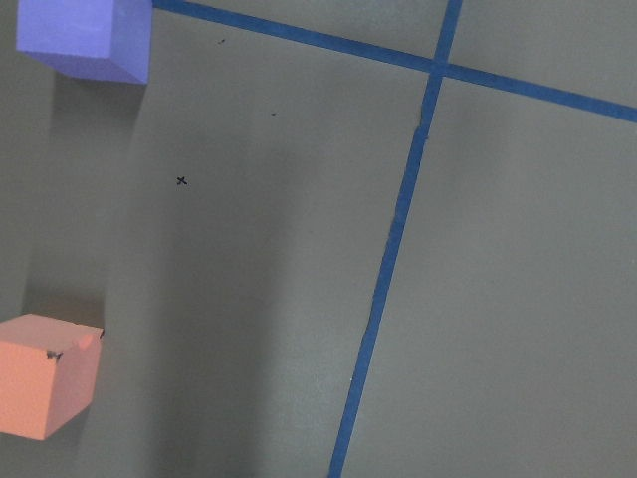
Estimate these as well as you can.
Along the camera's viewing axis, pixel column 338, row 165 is 34.0 centimeters out.
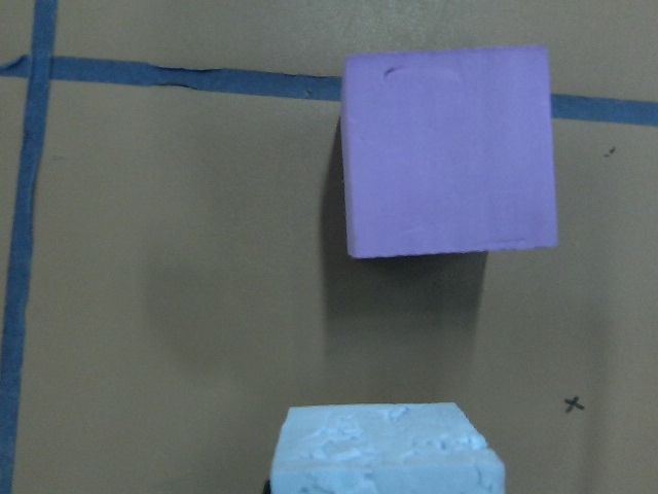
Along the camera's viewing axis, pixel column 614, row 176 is 20.2 centimeters out.
